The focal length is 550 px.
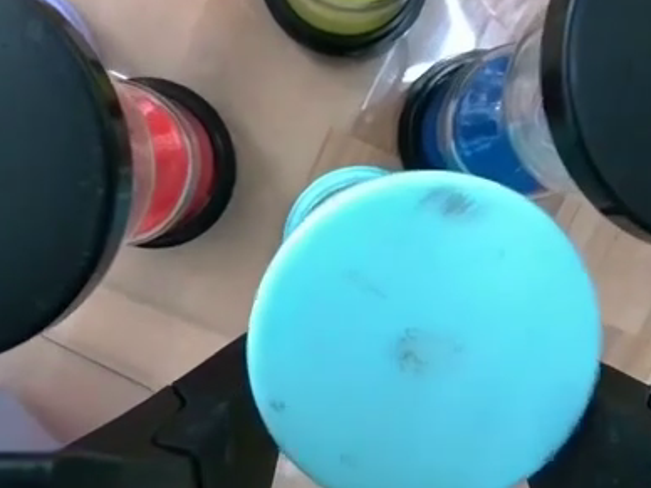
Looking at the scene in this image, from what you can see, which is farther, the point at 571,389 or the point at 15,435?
the point at 15,435

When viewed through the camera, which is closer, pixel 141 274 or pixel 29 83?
pixel 29 83

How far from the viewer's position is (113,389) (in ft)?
0.555

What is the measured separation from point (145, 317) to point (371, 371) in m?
0.118

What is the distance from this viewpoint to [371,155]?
0.162 meters

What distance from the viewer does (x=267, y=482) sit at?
0.301 ft

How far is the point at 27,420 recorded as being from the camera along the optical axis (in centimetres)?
16.8

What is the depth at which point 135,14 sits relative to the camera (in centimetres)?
15.5

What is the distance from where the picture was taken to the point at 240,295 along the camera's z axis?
0.166m

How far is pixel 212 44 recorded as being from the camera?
0.156 m

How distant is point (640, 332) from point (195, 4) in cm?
16.9

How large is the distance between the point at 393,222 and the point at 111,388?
0.138m

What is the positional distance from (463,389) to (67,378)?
143mm

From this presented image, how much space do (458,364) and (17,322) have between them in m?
0.052

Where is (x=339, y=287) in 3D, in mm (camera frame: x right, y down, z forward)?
(2, 5, 65)

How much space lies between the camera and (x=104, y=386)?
0.169 meters

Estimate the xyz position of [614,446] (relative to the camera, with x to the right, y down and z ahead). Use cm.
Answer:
(3.7, 2.6, 6.7)

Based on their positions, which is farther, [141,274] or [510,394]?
[141,274]

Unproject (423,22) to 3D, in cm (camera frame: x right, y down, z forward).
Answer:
(2.8, -6.4, 15.7)

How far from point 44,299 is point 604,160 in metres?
0.065

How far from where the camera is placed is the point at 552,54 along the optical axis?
0.062 meters
